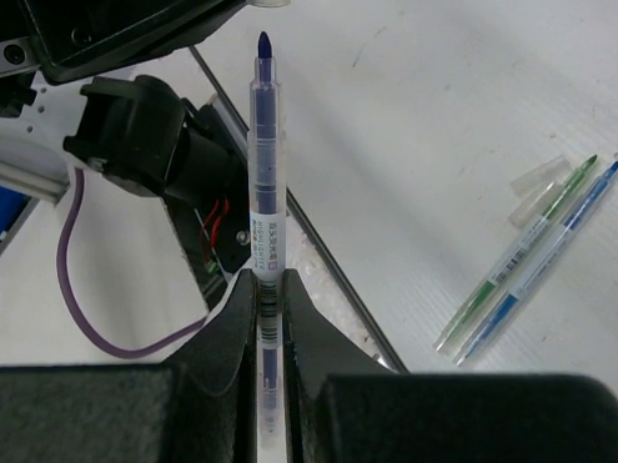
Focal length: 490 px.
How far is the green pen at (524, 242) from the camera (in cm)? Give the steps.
Real size ~ 14.4 cm
Opposite edges: (439, 349), (595, 155)
Size in pixels = sqrt((595 - 439)**2 + (349 - 155)**2) = 249 px
Distance = focal length * real size / size in pixels = 490 * 14.4 / 249 = 28.3 cm
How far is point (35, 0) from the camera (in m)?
0.13
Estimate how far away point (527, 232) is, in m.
0.29
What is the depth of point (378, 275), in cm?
34.7
